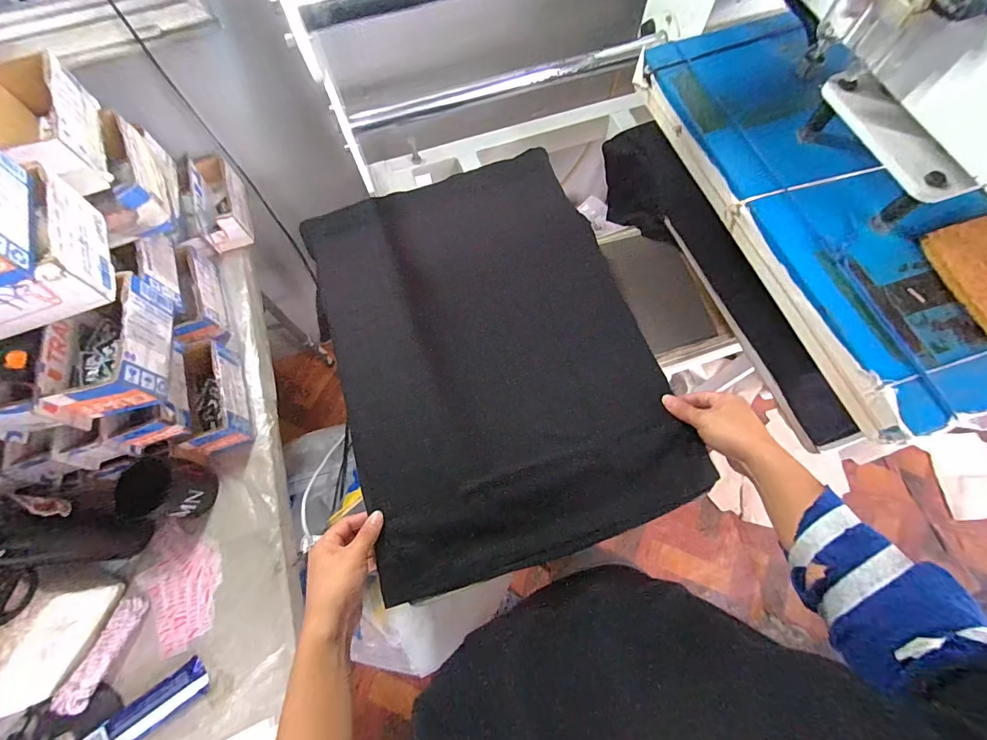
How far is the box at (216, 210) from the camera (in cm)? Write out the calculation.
Edge pixels: (209, 155), (228, 252)
True size ≈ 19.0 cm
Apparent size = sqrt((228 - 209)^2 + (252 - 155)^2) = 99 px
Focal length ≈ 420 px
Distance = focal length * true size / apparent size = 420 * 19.0 / 99 = 80.6 cm
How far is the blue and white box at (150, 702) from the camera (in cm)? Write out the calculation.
Edge pixels: (84, 739), (198, 657)
True size ≈ 18.7 cm
Apparent size = sqrt((198 - 84)^2 + (739 - 657)^2) = 140 px
Distance = focal length * true size / apparent size = 420 * 18.7 / 140 = 56.1 cm
